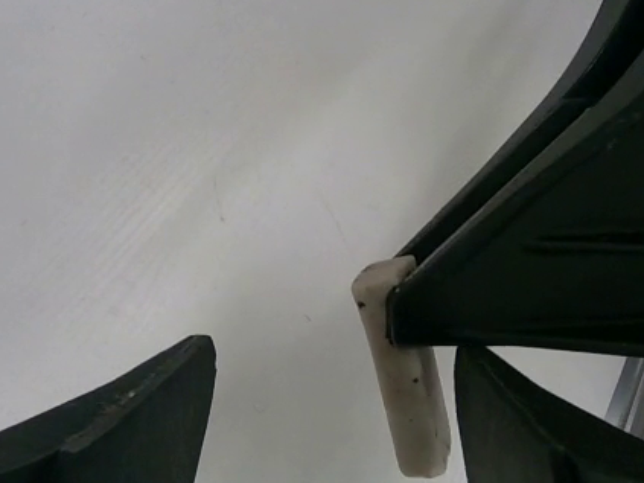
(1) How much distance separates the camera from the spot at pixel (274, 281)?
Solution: About 31.2 cm from the camera.
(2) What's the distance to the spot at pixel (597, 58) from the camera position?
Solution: Roughly 13.3 cm from the viewpoint.
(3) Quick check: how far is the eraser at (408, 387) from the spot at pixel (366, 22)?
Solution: Approximately 29.3 cm.
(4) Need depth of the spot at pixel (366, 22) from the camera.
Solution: I'd say 38.1 cm.
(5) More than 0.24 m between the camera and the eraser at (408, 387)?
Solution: no
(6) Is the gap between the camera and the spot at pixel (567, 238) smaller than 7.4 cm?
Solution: no
